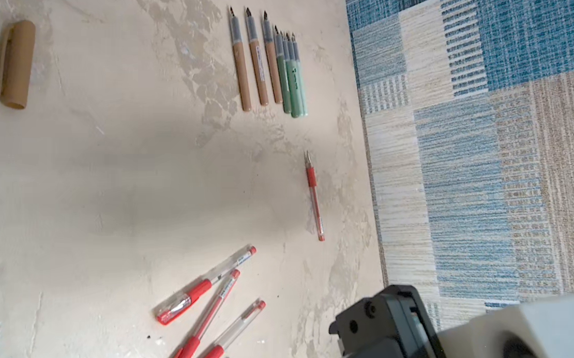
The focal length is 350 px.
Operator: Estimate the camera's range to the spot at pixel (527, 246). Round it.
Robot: 74 cm
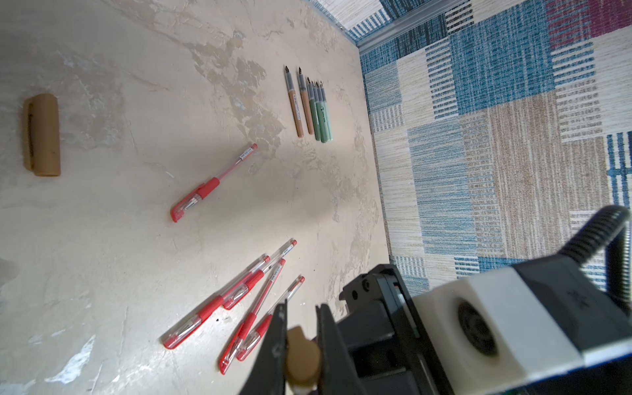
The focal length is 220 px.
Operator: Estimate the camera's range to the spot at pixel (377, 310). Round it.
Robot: 14 cm
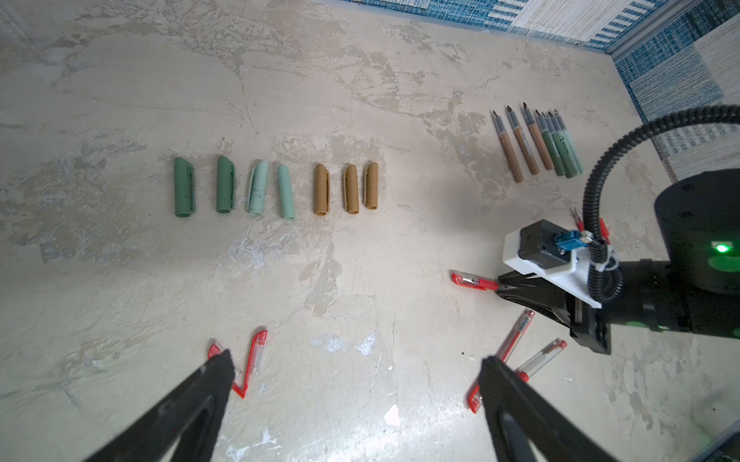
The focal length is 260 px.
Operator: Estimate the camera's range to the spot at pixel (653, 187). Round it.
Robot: 53 cm
